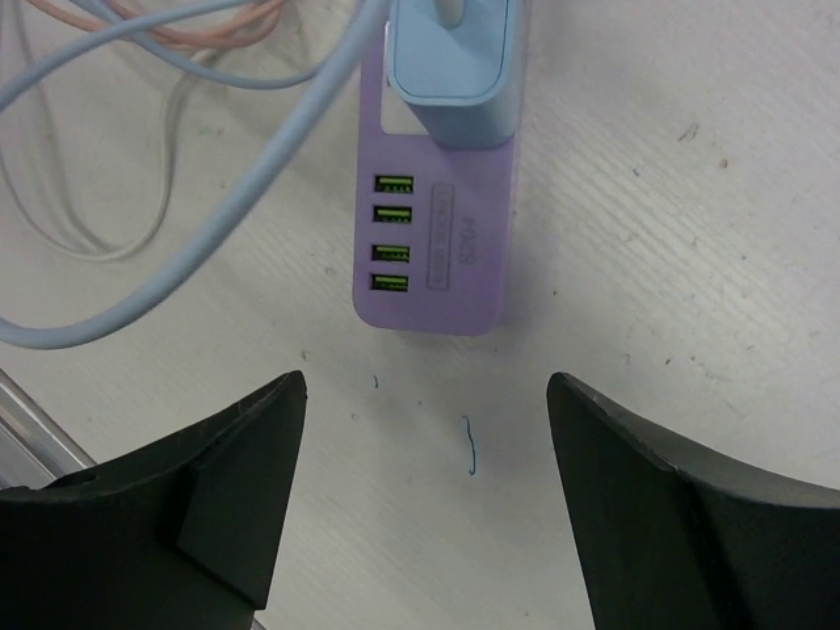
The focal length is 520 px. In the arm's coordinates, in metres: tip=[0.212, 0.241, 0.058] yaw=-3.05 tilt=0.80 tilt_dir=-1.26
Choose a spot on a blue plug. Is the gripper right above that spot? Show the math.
Blue plug: at (452, 66)
Spot straight below the gripper: (454, 358)
Error right in the image ~ 0.013 m
Error up in the image ~ 0.077 m
Image right, in the arm's axes = (cos(yaw), sin(yaw)) = (cos(-3.05), sin(-3.05)) = (-0.996, -0.091)
Image up, in the arm's axes = (-sin(yaw), cos(yaw)) = (0.091, -0.996)
Move = error right * image right + error up * image up = 0.013 * (-0.996, -0.091) + 0.077 * (0.091, -0.996) = (-0.006, -0.078) m
Target = tip + move = (0.212, 0.241) + (-0.006, -0.078) = (0.206, 0.163) m
Distance to move = sqrt((-0.006)**2 + (-0.078)**2) = 0.078 m
Lined up (within 0.02 m)? 0.078 >= 0.02, so no
